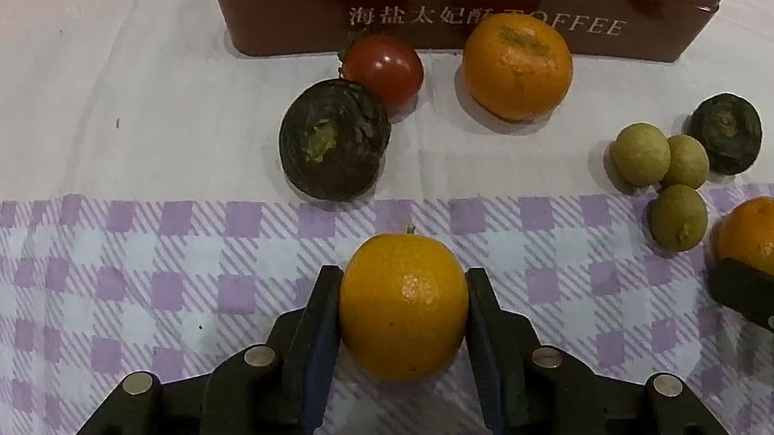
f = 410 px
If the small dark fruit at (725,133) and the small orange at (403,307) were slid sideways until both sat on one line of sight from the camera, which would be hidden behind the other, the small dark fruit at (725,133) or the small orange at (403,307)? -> The small dark fruit.
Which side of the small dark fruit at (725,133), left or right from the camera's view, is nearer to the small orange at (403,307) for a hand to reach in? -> Left.
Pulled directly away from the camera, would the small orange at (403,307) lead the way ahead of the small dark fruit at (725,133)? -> No.
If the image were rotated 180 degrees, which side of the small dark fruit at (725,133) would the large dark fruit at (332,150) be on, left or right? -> Right.
